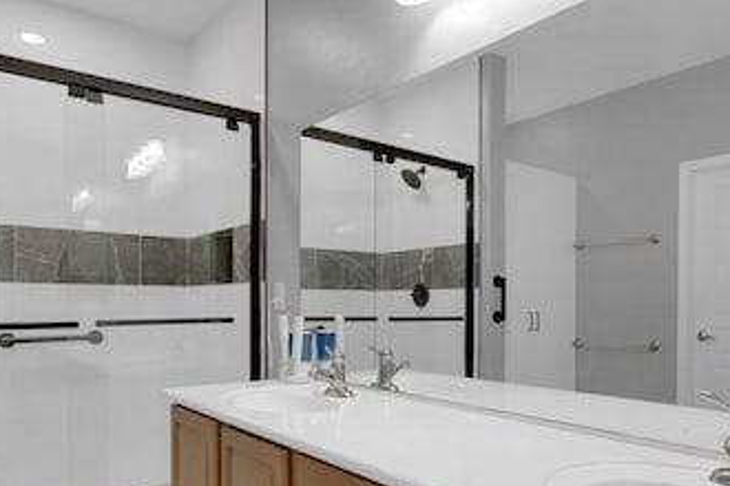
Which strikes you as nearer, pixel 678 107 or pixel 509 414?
pixel 678 107

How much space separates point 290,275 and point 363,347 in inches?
23.7

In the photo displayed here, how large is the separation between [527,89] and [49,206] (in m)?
2.34

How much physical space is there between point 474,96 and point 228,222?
5.20 feet

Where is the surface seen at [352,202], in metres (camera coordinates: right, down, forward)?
(-0.03, -0.14, 2.32)

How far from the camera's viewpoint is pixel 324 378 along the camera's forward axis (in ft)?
7.15

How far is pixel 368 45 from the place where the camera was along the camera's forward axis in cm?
222

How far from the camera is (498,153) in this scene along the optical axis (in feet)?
5.19

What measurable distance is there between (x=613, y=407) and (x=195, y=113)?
89.1 inches

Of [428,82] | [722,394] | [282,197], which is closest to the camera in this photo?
[722,394]

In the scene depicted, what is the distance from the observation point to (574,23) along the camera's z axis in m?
1.41

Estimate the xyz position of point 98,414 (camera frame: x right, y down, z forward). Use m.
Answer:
(-1.26, 0.83, 2.87)

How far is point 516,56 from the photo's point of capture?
1564mm

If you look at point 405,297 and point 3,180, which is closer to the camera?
point 405,297

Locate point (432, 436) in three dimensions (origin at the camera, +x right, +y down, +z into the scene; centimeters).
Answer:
(15, 43, 126)

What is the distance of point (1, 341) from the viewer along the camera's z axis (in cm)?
270

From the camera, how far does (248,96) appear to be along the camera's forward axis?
2996 mm

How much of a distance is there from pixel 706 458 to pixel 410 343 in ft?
3.43

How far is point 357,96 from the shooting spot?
2.27 meters

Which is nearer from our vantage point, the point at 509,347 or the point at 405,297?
the point at 509,347

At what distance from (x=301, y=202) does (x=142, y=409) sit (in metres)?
1.34

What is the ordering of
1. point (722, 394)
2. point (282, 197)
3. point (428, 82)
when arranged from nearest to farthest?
point (722, 394), point (428, 82), point (282, 197)

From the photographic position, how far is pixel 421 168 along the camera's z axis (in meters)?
1.95
